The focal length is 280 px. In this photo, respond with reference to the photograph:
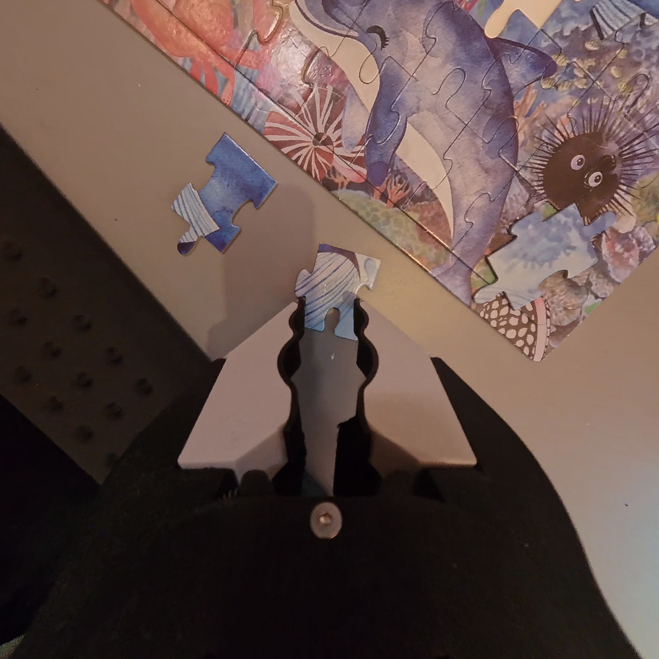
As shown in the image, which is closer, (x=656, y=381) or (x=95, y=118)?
(x=95, y=118)

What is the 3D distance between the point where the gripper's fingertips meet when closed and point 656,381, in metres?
0.194

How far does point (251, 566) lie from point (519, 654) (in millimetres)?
39

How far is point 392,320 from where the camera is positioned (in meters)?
0.156

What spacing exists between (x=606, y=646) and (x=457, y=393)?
0.049 m

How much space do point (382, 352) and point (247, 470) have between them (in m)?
0.055

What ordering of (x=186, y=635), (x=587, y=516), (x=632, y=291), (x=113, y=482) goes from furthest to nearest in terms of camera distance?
(x=587, y=516) > (x=632, y=291) > (x=113, y=482) > (x=186, y=635)

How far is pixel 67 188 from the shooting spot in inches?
5.61

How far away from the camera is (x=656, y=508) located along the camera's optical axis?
0.180 m

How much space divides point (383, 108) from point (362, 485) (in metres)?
0.210

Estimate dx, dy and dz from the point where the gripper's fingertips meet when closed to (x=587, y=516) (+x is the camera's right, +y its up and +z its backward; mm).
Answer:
(170, -138, -30)

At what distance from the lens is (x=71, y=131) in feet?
0.448

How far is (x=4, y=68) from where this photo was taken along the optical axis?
0.131m

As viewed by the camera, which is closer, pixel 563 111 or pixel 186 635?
pixel 186 635

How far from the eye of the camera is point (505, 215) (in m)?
0.141

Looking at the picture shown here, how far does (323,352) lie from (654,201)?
18.5 centimetres

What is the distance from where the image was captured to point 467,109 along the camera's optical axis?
0.430ft

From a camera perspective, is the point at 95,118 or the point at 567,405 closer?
the point at 95,118

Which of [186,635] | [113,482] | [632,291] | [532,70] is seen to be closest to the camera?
[186,635]

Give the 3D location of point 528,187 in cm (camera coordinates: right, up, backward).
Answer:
(9.9, 7.1, -13.8)

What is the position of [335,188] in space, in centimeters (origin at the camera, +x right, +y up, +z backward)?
(0.3, 7.2, -14.0)

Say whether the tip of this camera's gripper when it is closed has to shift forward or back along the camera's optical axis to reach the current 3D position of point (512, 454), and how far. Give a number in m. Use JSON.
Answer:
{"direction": "back", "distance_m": 0.088}

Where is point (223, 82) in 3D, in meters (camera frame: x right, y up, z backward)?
(-0.050, 0.117, -0.131)

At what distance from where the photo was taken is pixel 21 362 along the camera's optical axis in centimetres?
14.3

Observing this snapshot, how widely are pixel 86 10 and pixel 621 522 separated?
0.412 metres

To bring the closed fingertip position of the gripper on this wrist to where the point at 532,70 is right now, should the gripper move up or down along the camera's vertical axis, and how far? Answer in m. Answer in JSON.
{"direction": "up", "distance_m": 0.104}

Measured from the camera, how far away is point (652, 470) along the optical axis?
17.4 cm
